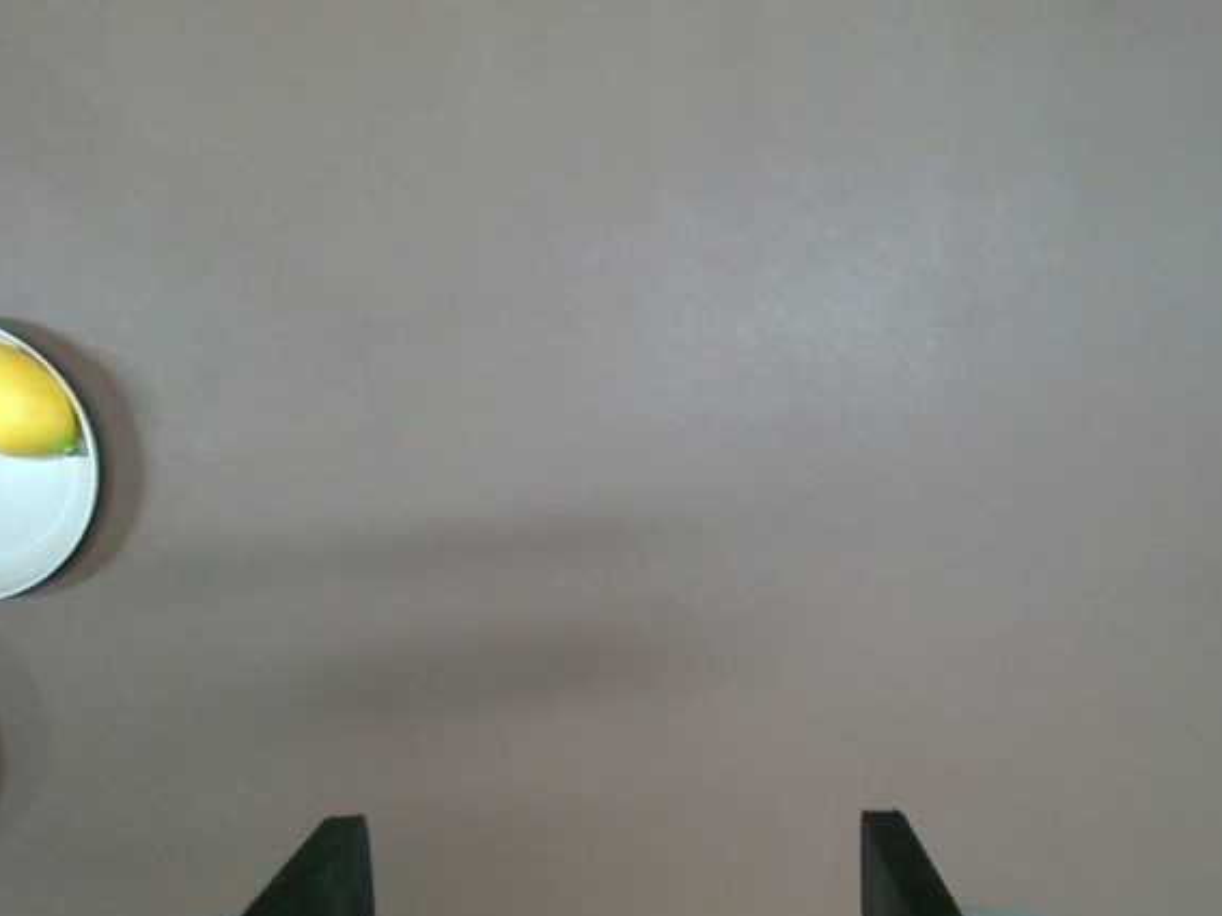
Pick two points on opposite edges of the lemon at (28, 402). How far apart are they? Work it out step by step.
Actual span ≈ 6.5 cm
Edges: (28, 354), (28, 455)
Apparent span = 455 − 354 = 101 px
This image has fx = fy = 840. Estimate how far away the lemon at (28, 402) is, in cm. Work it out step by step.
Depth = focal length × actual span / apparent span = 840 × 6.5 / 101 = 54.1 cm
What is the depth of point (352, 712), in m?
0.595
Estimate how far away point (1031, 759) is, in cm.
58.7
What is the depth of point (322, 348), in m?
0.568
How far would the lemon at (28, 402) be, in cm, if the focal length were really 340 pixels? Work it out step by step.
Depth = focal length × actual span / apparent span = 340 × 6.5 / 101 = 21.9 cm
